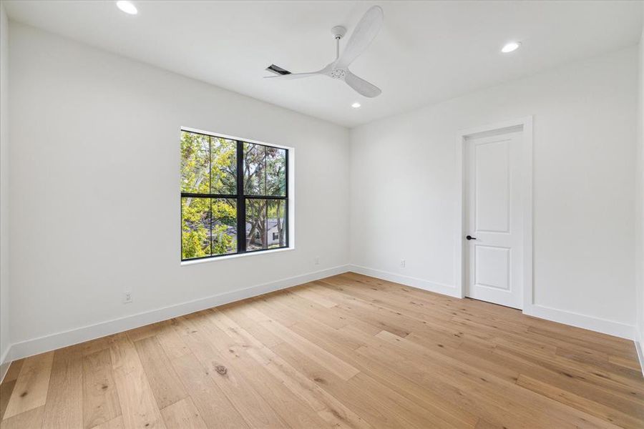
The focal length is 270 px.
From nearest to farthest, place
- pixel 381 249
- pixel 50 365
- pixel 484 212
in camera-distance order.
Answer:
pixel 50 365
pixel 484 212
pixel 381 249

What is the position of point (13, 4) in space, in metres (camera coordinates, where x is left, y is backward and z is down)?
(2.33, -2.01, -1.59)

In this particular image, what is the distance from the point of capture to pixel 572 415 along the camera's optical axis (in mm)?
1624

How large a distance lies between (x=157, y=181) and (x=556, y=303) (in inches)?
180

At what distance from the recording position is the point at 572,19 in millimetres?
2164

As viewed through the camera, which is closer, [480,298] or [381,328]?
[381,328]

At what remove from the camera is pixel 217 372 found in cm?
204

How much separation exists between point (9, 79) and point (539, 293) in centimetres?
547

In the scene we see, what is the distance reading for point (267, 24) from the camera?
222 centimetres

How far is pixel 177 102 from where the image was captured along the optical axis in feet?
9.97

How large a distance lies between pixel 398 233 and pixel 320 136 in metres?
2.12

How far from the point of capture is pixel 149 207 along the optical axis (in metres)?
2.85

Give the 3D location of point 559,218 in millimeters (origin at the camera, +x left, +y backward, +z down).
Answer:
(-2591, -2893, 43)

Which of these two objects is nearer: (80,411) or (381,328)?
(80,411)

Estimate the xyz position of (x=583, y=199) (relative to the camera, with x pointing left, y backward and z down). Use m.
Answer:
(-2.72, -2.76, -0.16)

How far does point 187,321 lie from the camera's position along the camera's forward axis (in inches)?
115

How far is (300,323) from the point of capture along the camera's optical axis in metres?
2.89

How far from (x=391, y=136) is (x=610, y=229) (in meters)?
2.90

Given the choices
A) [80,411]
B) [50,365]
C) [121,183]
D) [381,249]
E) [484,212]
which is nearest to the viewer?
[80,411]

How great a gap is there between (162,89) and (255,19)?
1449 millimetres

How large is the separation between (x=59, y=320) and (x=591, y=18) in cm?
520

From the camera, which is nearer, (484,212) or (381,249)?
(484,212)

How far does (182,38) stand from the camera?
2395 millimetres
